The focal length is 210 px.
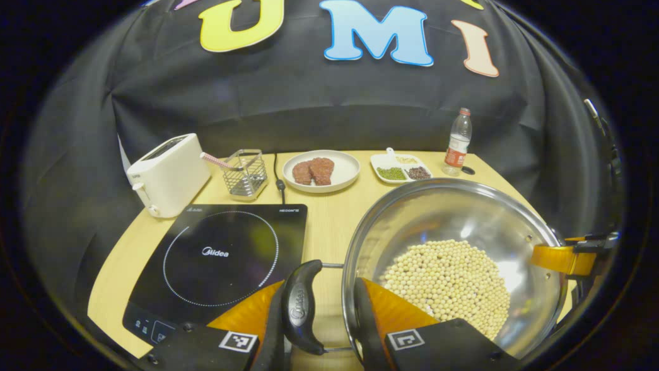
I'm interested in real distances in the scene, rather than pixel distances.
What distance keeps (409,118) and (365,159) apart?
0.792 ft

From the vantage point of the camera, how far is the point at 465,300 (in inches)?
6.10

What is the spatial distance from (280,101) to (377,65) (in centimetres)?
34.9

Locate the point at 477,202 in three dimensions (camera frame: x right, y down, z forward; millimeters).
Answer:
(205, 23, 223)

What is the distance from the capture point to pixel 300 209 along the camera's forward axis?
374 millimetres

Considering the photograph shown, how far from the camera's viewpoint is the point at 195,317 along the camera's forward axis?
0.17 m

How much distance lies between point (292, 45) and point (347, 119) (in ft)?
1.15

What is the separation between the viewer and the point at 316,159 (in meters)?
0.60

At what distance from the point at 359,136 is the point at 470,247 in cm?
56.7

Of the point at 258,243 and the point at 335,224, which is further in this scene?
the point at 335,224

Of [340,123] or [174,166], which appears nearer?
[174,166]

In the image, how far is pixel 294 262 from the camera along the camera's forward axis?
0.879 ft

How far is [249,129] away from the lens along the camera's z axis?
65.9 centimetres

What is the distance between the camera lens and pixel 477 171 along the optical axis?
1.930ft

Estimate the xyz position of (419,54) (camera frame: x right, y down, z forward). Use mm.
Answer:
(314, -512, 501)

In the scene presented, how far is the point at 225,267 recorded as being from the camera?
0.25m
